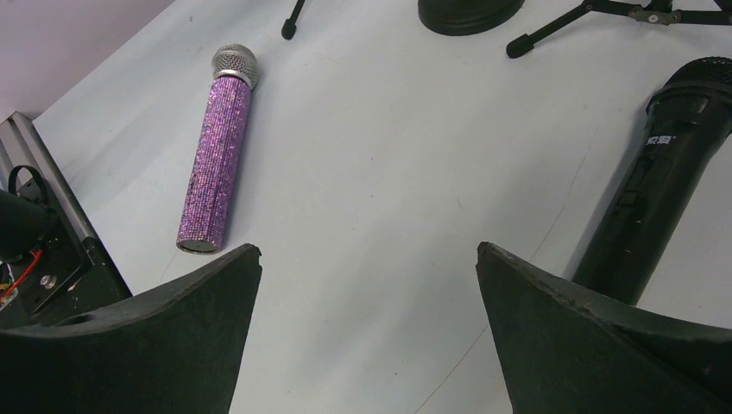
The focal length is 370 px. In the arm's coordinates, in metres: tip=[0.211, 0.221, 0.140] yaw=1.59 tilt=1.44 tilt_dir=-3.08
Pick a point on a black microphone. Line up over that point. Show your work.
Black microphone: pixel (687, 129)
Spot straight below the gripper: (426, 326)
Error right in the image ≈ 0.174 m
Error up in the image ≈ 0.092 m
Image right, in the arm's axes = (cos(yaw), sin(yaw)) = (cos(1.59), sin(1.59)) = (-0.019, 1.000)
Image up, in the arm's axes = (-sin(yaw), cos(yaw)) = (-1.000, -0.019)
Move = error right × image right + error up × image up = 0.174 × (-0.019, 1.000) + 0.092 × (-1.000, -0.019) = (-0.095, 0.172) m
New position = tip + move = (0.211, 0.221) + (-0.095, 0.172) = (0.116, 0.393) m
Length of the move = √((-0.095)² + 0.172²) = 0.196 m
Already lined up (within 0.02 m)? 0.196 ≥ 0.02, so no
